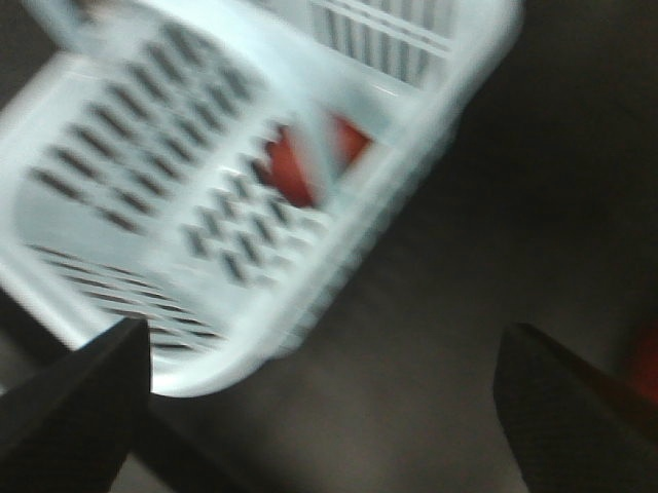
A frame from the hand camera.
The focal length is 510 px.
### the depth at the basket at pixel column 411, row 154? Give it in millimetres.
The camera is 249 millimetres from the basket at pixel column 411, row 154.

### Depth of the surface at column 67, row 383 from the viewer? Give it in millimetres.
86 millimetres or so.

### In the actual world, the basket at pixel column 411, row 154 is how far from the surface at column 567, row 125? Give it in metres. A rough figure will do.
About 0.21 metres.

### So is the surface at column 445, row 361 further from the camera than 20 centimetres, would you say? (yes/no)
yes

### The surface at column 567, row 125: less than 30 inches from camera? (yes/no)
yes

